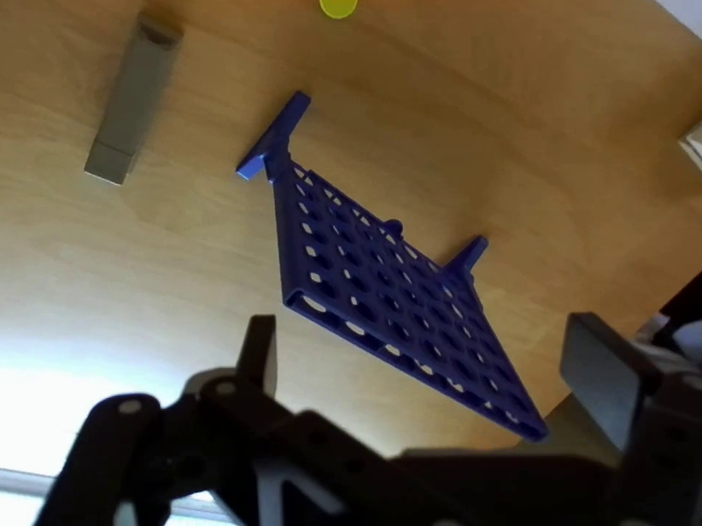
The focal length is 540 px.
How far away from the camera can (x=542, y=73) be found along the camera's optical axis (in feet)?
1.673

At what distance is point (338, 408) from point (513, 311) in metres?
0.279

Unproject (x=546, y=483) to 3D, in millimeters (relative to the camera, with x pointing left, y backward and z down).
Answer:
(-32, -91, 37)

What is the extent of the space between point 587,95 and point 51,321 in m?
0.615

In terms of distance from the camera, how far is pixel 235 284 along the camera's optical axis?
2.000 feet

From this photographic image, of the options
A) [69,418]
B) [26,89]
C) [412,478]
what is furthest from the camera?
[69,418]

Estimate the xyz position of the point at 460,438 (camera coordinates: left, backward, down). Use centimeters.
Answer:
(-16.9, -84.4, 27.4)

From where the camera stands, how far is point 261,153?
470 mm

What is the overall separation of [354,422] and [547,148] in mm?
464

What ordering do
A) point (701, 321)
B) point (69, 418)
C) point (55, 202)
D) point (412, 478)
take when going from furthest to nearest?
point (701, 321) > point (69, 418) > point (55, 202) > point (412, 478)

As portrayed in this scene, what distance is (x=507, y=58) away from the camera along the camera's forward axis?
0.496 metres

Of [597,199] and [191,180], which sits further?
[597,199]

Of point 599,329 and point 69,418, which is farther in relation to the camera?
point 69,418

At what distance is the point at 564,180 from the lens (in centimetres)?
58.2

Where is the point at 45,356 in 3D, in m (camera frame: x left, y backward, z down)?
(0.365, -0.623, 0.112)

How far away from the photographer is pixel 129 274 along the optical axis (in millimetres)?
575

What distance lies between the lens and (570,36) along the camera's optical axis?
1.621ft

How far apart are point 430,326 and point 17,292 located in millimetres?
451

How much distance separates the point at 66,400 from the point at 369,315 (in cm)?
51.3

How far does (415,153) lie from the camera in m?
0.536

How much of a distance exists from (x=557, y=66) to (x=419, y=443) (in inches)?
22.63

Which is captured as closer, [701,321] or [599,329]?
[599,329]

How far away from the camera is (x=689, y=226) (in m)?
0.644
